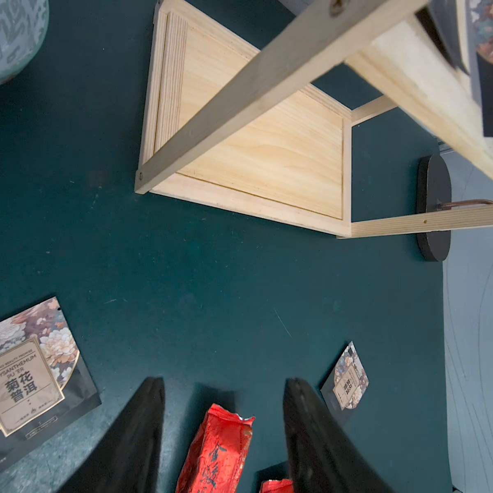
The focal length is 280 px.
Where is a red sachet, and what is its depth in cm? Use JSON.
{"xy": [212, 469], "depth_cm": 24.3}
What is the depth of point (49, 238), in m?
0.212
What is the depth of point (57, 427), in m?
0.205
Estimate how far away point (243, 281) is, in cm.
30.7
